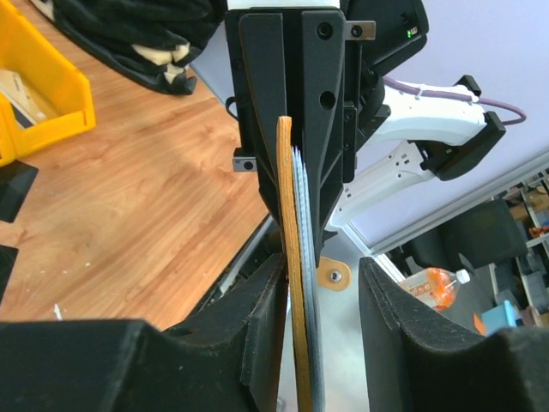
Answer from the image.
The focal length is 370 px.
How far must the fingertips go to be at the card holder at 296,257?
It measures 1 inch.
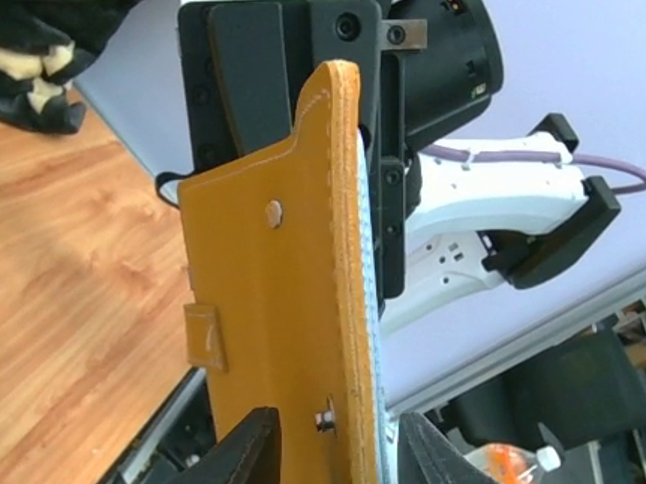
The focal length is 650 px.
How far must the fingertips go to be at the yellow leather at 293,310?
It measures 1 inch.
